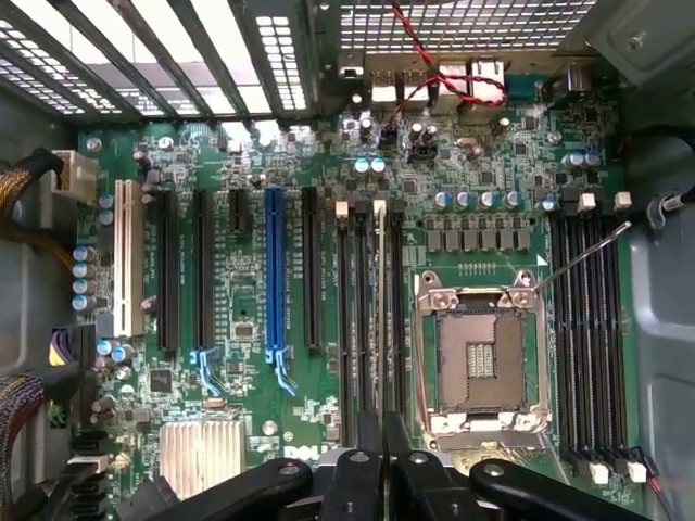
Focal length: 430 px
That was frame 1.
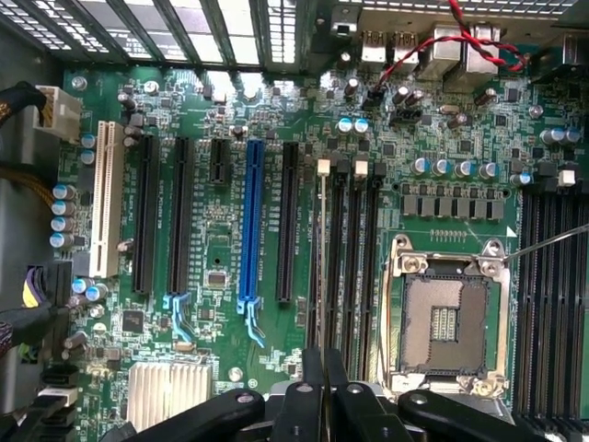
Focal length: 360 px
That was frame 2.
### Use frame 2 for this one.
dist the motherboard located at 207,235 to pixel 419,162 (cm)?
13.0

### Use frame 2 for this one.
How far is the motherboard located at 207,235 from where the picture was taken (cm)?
21.4

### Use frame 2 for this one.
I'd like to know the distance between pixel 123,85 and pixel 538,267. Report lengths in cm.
27.1

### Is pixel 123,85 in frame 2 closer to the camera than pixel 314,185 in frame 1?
yes

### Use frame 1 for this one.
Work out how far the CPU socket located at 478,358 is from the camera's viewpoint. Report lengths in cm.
24.6

